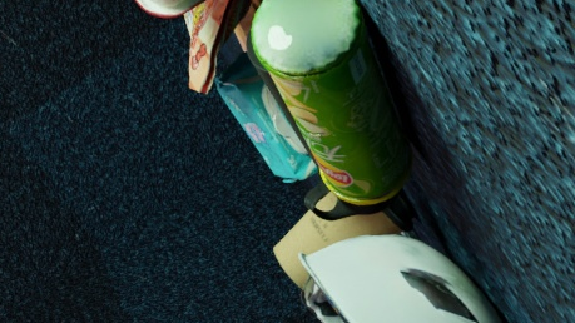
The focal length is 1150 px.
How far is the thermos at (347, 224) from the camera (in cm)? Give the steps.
Opposite edges: (279, 266), (405, 197)
Physical span across the view ~ 14.5 cm
Apparent span = sqrt((405 - 279)**2 + (266 - 197)**2) = 144 px
Distance = focal length * physical span / apparent span = 1150 * 14.5 / 144 = 115.8 cm
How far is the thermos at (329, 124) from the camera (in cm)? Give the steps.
Opposite edges: (260, 59), (393, 198)
Physical span across the view ~ 15.6 cm
Apparent span = sqrt((393 - 260)**2 + (198 - 59)**2) = 192 px
Distance = focal length * physical span / apparent span = 1150 * 15.6 / 192 = 93.4 cm
